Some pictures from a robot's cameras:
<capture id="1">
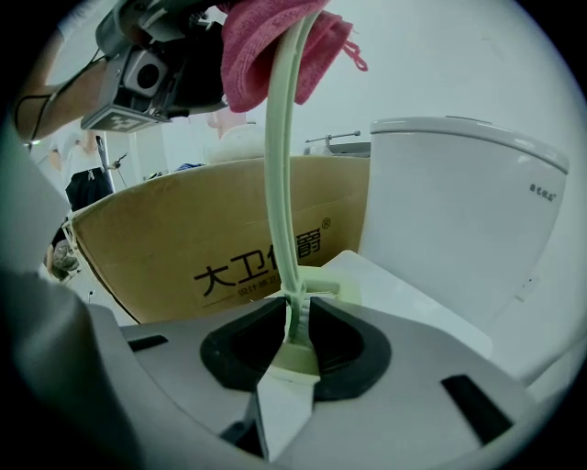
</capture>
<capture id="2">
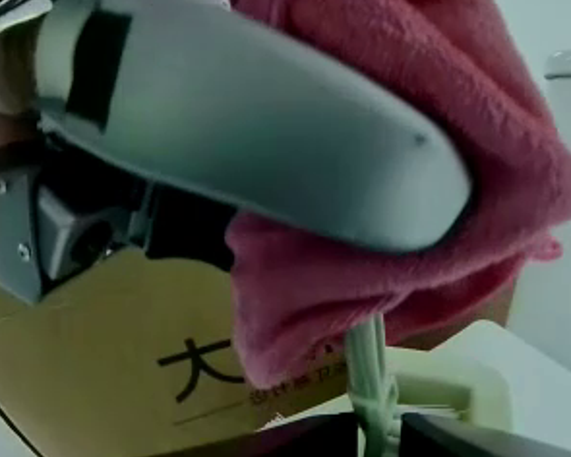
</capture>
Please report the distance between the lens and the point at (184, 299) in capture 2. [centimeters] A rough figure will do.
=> Somewhere near 30 centimetres.
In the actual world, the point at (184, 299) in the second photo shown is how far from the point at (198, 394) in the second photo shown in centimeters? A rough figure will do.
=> approx 12 centimetres
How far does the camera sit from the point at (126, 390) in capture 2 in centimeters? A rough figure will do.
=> Depth: 30 centimetres.
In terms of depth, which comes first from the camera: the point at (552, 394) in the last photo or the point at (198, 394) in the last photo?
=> The point at (552, 394) in the last photo is the nearer one.
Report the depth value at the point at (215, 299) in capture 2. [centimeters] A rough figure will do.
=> Maybe 31 centimetres.
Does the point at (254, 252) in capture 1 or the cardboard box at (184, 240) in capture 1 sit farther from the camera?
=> That's the point at (254, 252) in capture 1.
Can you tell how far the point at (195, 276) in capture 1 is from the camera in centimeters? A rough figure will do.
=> Estimated at 27 centimetres.
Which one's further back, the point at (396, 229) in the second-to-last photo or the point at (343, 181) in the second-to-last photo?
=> The point at (343, 181) in the second-to-last photo, I'd say.
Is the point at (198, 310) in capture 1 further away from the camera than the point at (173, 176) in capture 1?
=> yes
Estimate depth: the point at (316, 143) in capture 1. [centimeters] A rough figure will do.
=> The camera is 57 centimetres from the point at (316, 143) in capture 1.
